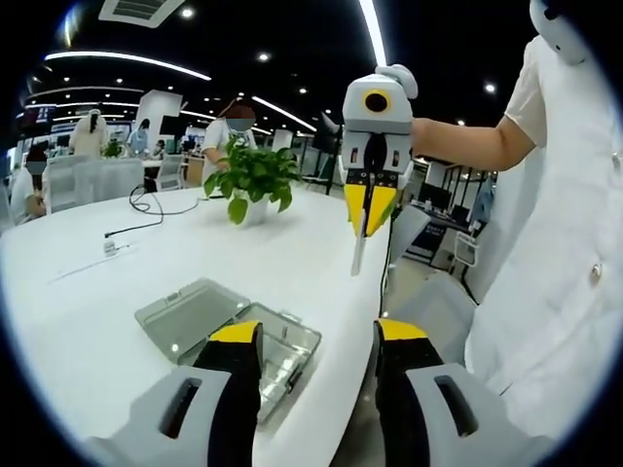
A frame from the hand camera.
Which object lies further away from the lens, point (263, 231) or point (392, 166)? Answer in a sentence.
Depth comparison of point (263, 231) and point (392, 166): the farther is point (263, 231).

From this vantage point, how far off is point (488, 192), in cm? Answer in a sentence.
Along the camera's viewing axis, point (488, 192) is 198.3 centimeters out.

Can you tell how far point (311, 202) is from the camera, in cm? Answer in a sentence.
The camera's distance to point (311, 202) comes out to 142.5 centimeters.

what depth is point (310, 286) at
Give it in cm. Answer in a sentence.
Looking through the camera, point (310, 286) is about 45.4 centimeters away.

